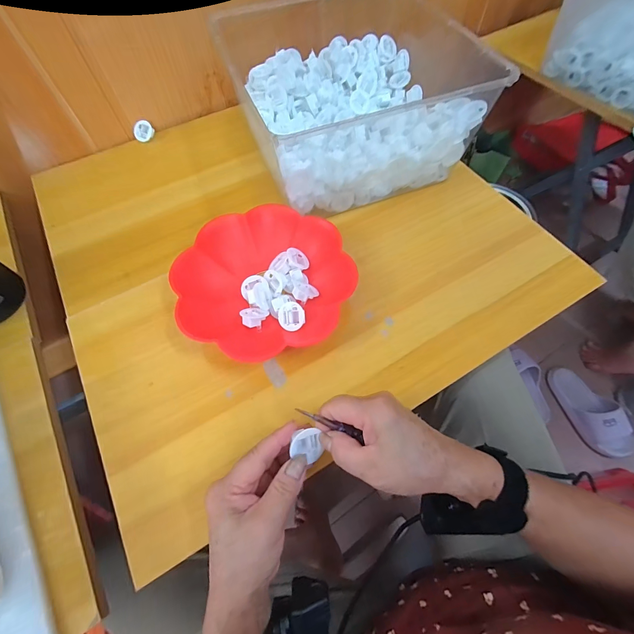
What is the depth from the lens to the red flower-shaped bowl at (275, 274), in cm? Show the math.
Edge pixels: (168, 279), (358, 279)
True span across the line of sight ≈ 22.6 cm
Span in pixels = 358 - 168 = 190 px
Focal length ≈ 320 px
Distance from the camera = focal length × true span / span in pixels = 320 × 22.6 / 190 = 38.1 cm
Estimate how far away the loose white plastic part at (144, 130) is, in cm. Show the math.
Edge pixels: (144, 119), (144, 143)
True span across the line of sight ≈ 3.9 cm
Span in pixels = 143 - 119 = 24 px
Distance from the camera = focal length × true span / span in pixels = 320 × 3.9 / 24 = 52.0 cm
